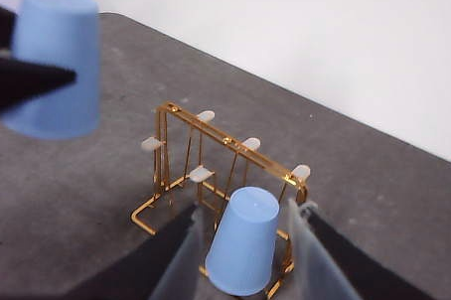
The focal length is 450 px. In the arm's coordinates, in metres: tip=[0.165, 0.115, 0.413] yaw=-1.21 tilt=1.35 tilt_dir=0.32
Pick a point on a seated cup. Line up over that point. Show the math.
Seated cup: at (244, 238)
Spot straight below the gripper: below the image
Error right in the image ≈ 0.040 m
Error up in the image ≈ 0.236 m
Image right, in the arm's axes = (cos(yaw), sin(yaw)) = (cos(-1.21), sin(-1.21)) = (0.353, -0.936)
Image up, in the arm's axes = (-sin(yaw), cos(yaw)) = (0.936, 0.353)
Move = error right × image right + error up × image up = 0.040 × (0.353, -0.936) + 0.236 × (0.936, 0.353) = (0.235, 0.046) m
Goal = tip + move = (0.165, 0.115) + (0.235, 0.046) = (0.400, 0.161) m
Length of the move = √(0.235² + 0.046²) = 0.239 m
Lined up before the move (within 0.02 m)? 0.239 ≥ 0.02, so no
